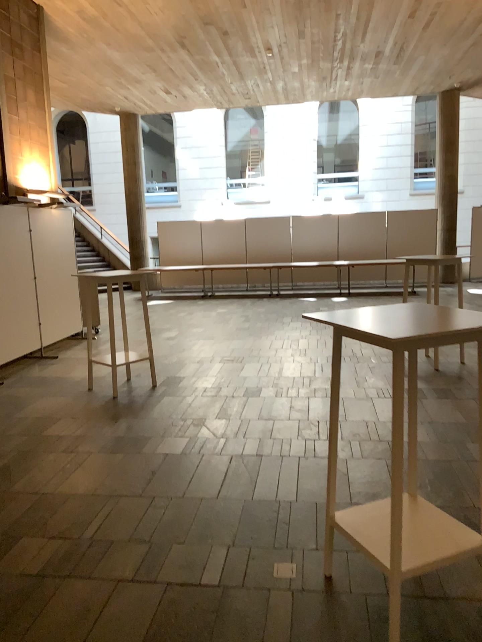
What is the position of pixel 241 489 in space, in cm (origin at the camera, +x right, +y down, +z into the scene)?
(1, 105, 321)

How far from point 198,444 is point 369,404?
1.59 meters

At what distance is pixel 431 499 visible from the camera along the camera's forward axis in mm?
3014

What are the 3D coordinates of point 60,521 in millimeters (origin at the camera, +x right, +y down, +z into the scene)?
(-972, 1124, 2902)

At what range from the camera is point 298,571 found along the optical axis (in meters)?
2.41

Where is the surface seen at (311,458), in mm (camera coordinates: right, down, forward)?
(479, 975, 3605)

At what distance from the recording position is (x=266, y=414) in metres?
4.50

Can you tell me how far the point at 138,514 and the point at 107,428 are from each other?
4.66 ft

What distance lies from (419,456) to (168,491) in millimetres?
1644

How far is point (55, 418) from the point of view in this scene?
4523mm

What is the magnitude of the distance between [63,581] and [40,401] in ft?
9.32

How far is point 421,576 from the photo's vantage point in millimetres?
2246

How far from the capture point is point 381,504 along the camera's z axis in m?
2.50

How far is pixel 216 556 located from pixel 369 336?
1.34 m

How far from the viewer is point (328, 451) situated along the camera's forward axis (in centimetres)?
223

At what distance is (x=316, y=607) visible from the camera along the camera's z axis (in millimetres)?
2191

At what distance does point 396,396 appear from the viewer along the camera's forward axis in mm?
1896

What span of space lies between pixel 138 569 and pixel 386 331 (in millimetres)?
1585
